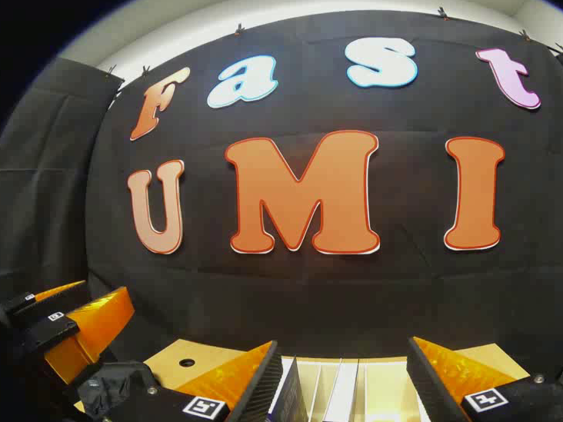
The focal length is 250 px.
**Question:** Depth estimate for the surface at x=306, y=98, please. (in cm) Tell me briefly.
**Answer:** That's 55.2 centimetres.

**Question:** Is the surface at x=364, y=277 nearer the camera than the surface at x=281, y=341 is?
**Answer:** Yep

**Question:** How far is the surface at x=316, y=247 from me, looking through this camera (cm)? Tell me briefly.
**Answer:** It's 54.6 centimetres away.

**Question:** Tell me the distance from the camera to the surface at x=274, y=191. (in cm) Tell me briefly.
**Answer:** 56.7 centimetres from the camera.

